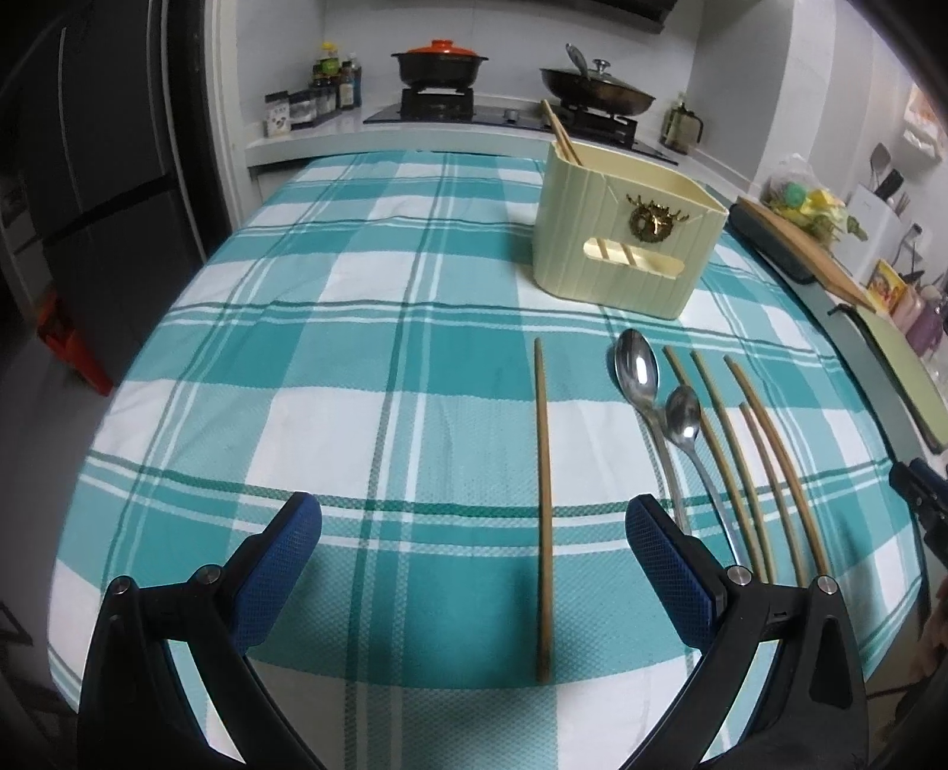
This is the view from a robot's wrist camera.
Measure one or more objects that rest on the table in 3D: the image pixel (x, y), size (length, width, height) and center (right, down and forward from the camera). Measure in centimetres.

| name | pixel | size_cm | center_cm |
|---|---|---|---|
| silver spoon | [683, 411] | [13.1, 2.9, 2.3] | [16.0, 5.9, 19.5] |

